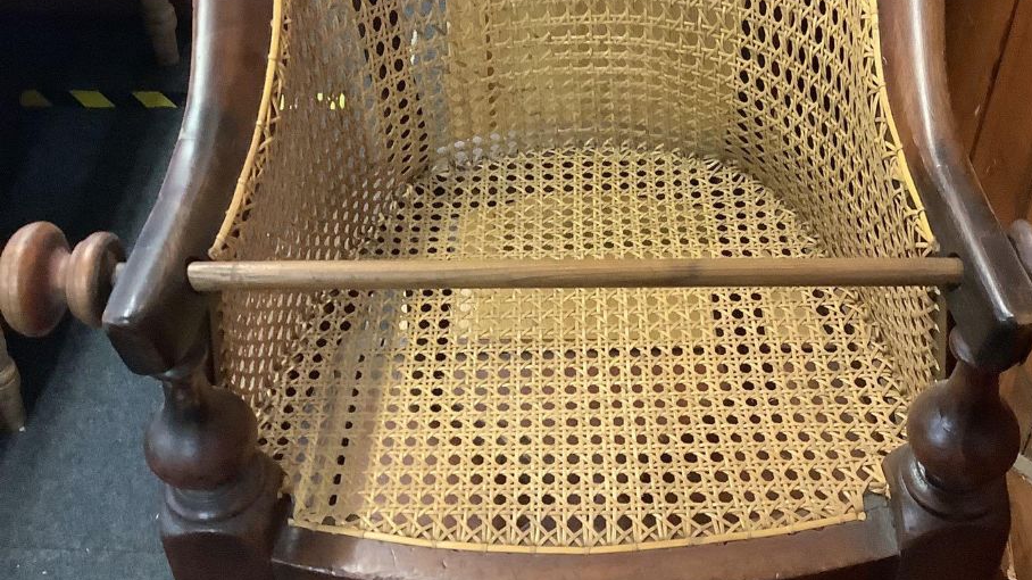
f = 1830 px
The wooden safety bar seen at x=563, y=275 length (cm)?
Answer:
32.4 cm
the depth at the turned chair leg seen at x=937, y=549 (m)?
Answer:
0.834 m
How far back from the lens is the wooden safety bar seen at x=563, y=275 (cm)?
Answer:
76.6 cm
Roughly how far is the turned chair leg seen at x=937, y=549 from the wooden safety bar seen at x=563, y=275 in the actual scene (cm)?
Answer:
22.6 cm
